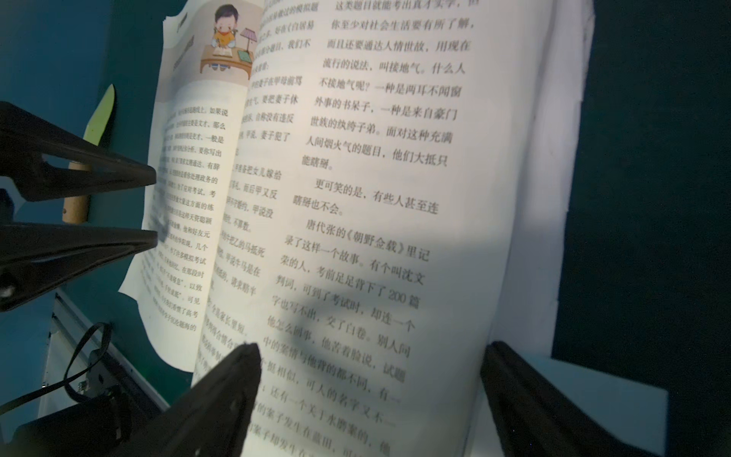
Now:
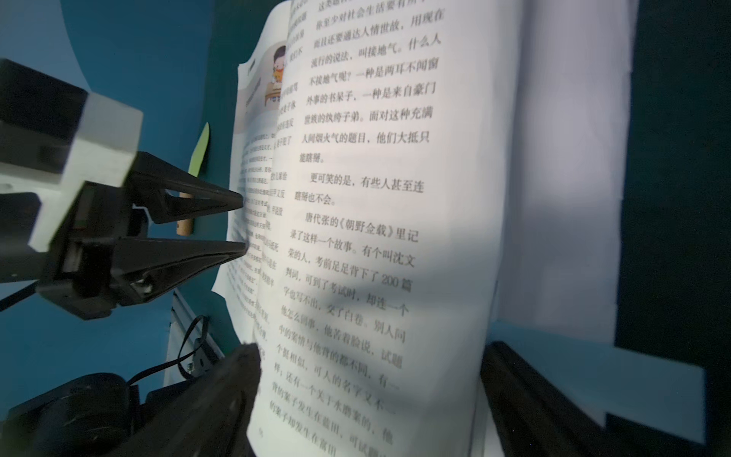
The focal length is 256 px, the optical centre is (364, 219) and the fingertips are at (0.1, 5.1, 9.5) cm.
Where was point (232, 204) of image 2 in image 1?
[142, 178]
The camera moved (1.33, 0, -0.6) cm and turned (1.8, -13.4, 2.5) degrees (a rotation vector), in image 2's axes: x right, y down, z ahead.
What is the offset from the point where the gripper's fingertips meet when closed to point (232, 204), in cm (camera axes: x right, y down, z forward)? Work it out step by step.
Match in image 1: (142, 178)
Lens distortion: small
Without the rotation = (142, 178) rotated by (-1.8, 13.4, -2.5) degrees = (230, 199)
Shift in y = 199 - 204 = -5 px, too small to triangulate
Estimated depth ≈ 22.7 cm
Right of the camera = (x - centre x) · depth / focal length = (232 - 364) · 22.7 / 256 = -11.7 cm
Down from the camera = (y - centre y) · depth / focal length = (204 - 219) · 22.7 / 256 = -1.3 cm
Offset = (right, down, depth) - fingertips = (-11.7, -1.3, 22.7) - (0.1, 5.1, 9.5) = (-11.8, -6.4, 13.2) cm
Between the fingers? no
